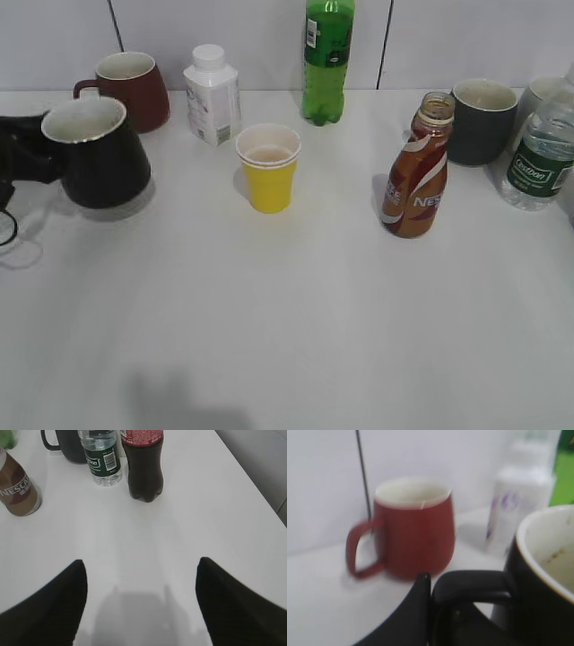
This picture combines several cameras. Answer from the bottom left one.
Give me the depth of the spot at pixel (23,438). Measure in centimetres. 50.5 centimetres
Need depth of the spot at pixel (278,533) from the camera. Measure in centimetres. 30.7 centimetres
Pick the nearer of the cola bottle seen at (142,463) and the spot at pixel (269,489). the cola bottle seen at (142,463)
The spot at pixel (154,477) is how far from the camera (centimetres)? 32.7 centimetres
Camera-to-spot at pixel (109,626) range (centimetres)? 25.2 centimetres
